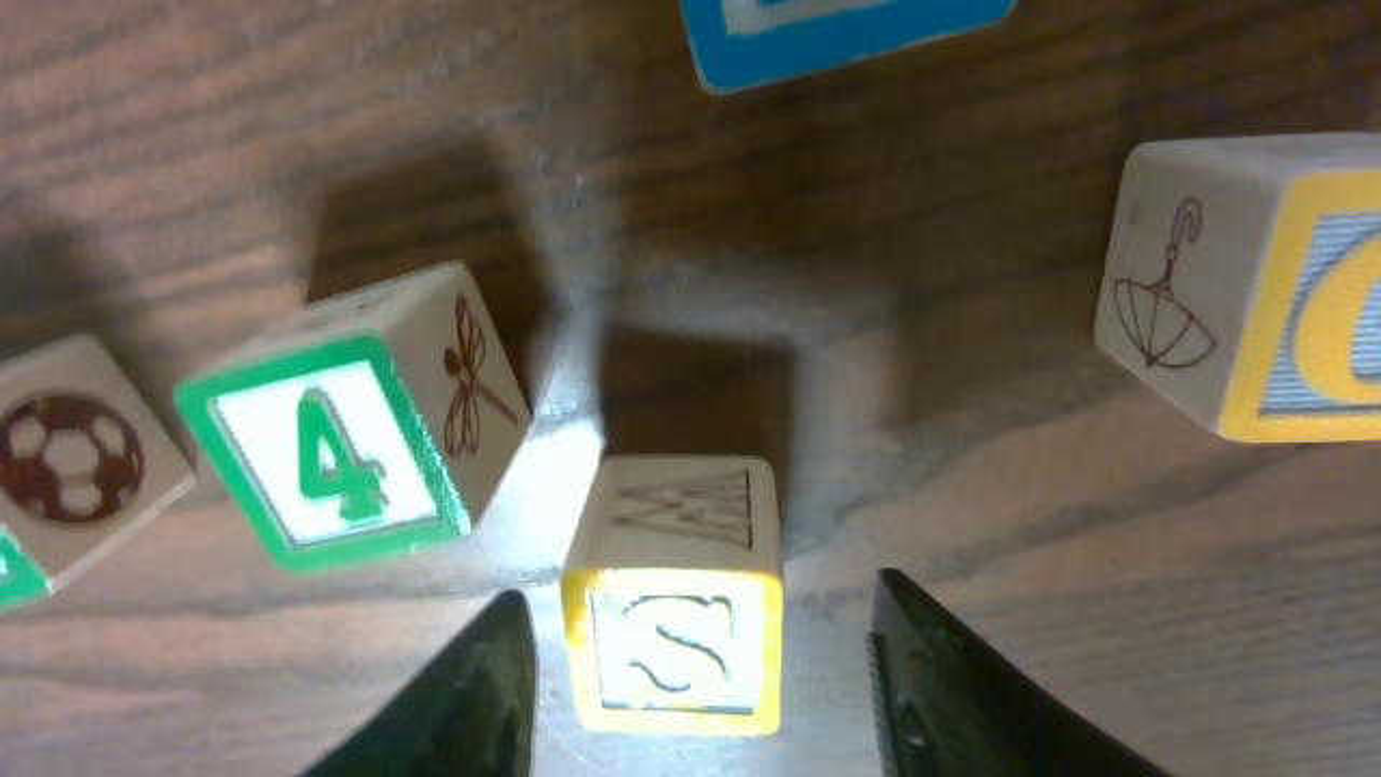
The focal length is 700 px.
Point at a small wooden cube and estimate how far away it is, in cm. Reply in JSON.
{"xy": [674, 564], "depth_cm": 9.1}
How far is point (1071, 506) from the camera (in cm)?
11.9
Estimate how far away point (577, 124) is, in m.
0.098
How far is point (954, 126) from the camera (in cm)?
9.5
